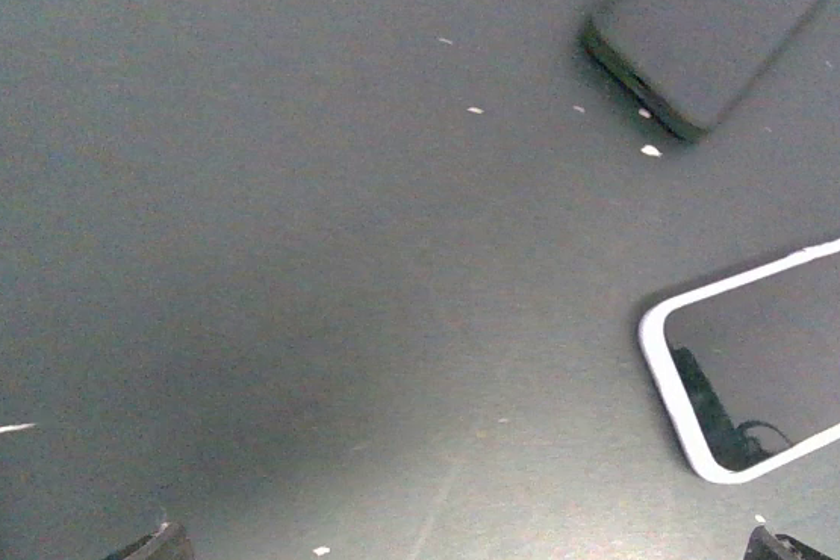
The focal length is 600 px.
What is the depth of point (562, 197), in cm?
24.0
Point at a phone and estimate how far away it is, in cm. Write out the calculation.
Location: (777, 359)
Edge pixels: (768, 264), (839, 436)
Apparent span = √((839 - 768)² + (436 - 264)²) = 186 px
Real span ≈ 7.9 cm
Depth = focal length · real span / apparent span = 600 · 7.9 / 186 = 25.5 cm
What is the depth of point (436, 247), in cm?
22.3
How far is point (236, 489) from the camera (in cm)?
19.2
